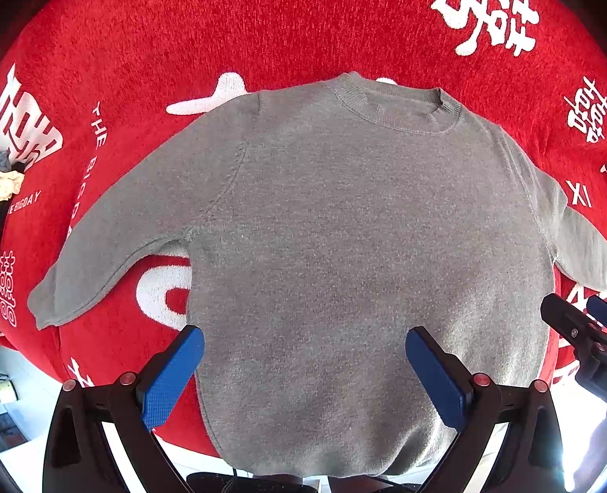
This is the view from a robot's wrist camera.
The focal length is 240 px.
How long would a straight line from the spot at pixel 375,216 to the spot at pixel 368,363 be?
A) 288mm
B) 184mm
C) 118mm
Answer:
C
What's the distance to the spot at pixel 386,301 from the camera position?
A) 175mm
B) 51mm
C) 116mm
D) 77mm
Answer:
A
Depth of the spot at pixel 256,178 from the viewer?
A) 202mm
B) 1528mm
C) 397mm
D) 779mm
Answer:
A
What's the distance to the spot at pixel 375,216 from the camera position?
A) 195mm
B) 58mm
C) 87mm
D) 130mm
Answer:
A
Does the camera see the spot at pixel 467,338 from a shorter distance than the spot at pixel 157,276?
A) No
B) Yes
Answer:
B
